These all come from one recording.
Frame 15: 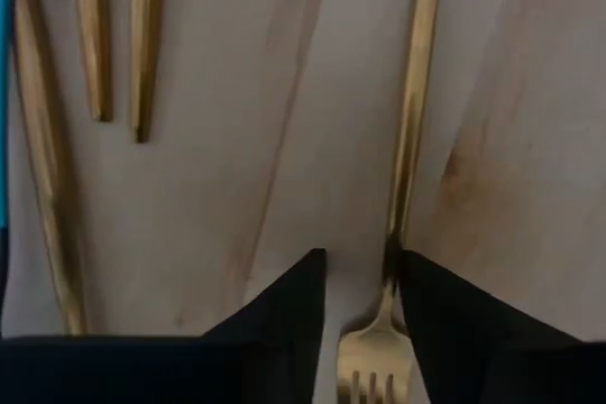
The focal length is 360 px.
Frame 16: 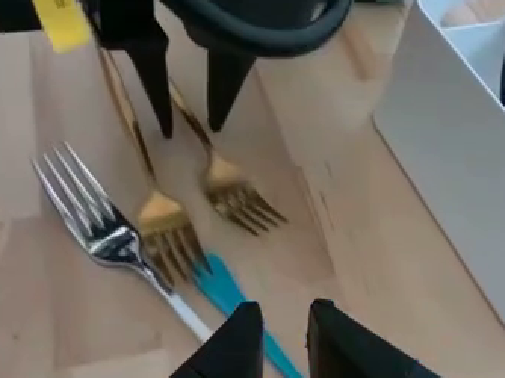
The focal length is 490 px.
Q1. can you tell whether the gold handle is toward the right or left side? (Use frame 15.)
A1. left

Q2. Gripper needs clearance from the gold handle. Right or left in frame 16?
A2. right

